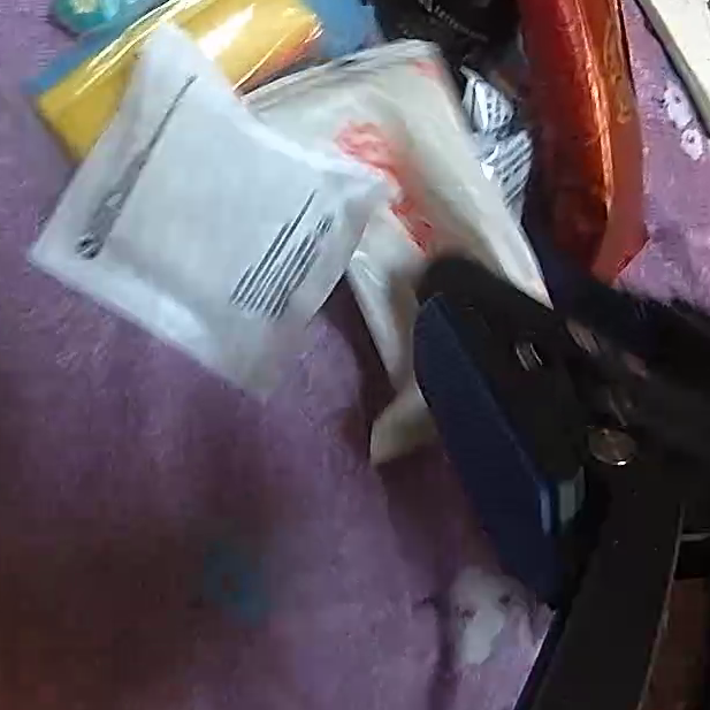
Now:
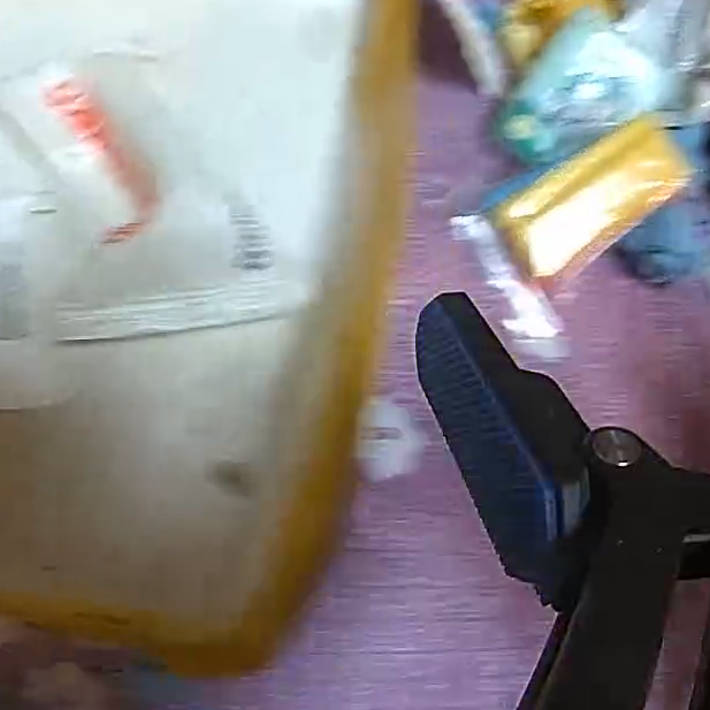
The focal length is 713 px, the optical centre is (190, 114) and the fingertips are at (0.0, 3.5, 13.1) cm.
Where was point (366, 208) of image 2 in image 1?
out of view
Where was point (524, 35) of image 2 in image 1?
out of view
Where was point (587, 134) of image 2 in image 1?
out of view
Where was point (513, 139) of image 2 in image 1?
[77, 10]
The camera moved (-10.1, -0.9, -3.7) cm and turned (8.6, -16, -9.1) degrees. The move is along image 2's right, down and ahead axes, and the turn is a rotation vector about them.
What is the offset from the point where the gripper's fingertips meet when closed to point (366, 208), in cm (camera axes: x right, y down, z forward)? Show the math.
Match in image 1: out of view, so can't triangulate
Estimated depth ≈ 21.4 cm
Right of the camera = (x - centre x) * depth / focal length = (366 - 190) * 21.4 / 713 = 5.3 cm
Down from the camera = (y - centre y) * depth / focal length = (208 - 114) * 21.4 / 713 = 2.8 cm
From the fingertips = (right, down, depth) - fingertips = (5.3, 2.8, 21.4) - (0.0, 3.5, 13.1) = (5.3, -0.7, 8.3) cm
Between the fingers? no
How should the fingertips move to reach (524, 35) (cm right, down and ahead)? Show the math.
Match in image 1: out of view, so can't triangulate
Estimated depth ≈ 31.8 cm
Right of the camera ≈ 16.2 cm
Down from the camera ≈ -3.9 cm
From the fingertips = (right, down, depth) - fingertips = (16.2, -3.9, 31.8) - (0.0, 3.5, 13.1) = (16.2, -7.4, 18.7) cm
Between the fingers? no
